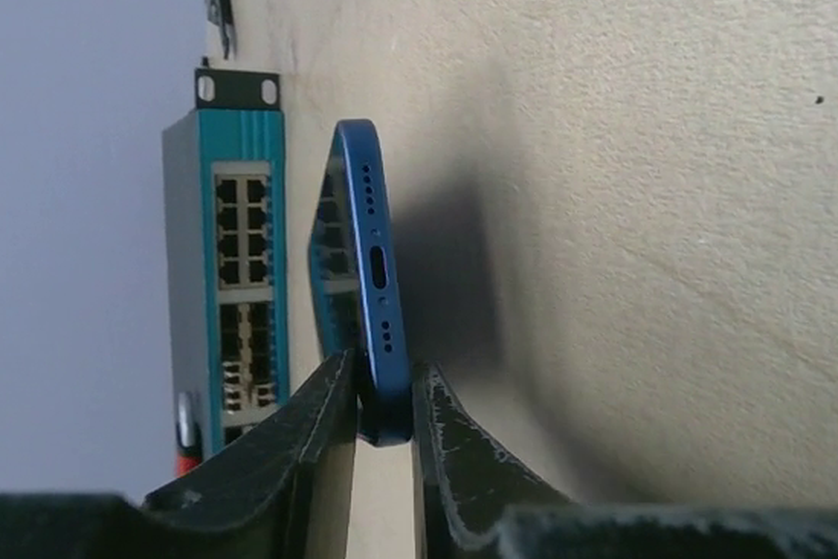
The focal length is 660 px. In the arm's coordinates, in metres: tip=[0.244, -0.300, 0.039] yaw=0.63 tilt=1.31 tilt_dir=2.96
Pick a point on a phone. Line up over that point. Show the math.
Phone: at (353, 249)
Going straight down, the gripper lands at: (492, 362)
Error right in the image: about 0.009 m (measured in the arm's xy plane; from this camera angle, the point appears left of the landing spot)
Error up in the image: about 0.028 m
Image right, in the arm's axes = (cos(yaw), sin(yaw)) = (cos(0.63), sin(0.63)) = (0.808, 0.589)
Image up, in the arm's axes = (-sin(yaw), cos(yaw)) = (-0.589, 0.808)
Move = error right * image right + error up * image up = 0.009 * (0.808, 0.589) + 0.028 * (-0.589, 0.808) = (-0.009, 0.028) m
Goal = tip + move = (0.244, -0.300) + (-0.009, 0.028) = (0.235, -0.272) m
Length of the move = sqrt((-0.009)^2 + 0.028^2) = 0.029 m
Lined up to begin with (within 0.02 m)? 0.029 >= 0.02, so no
